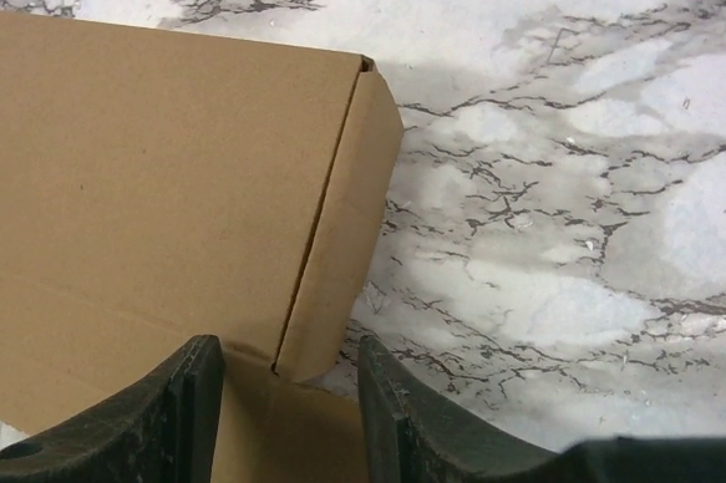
gripper lateral delta to the plain brown cardboard box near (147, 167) (cm; positive means right) = -4.5
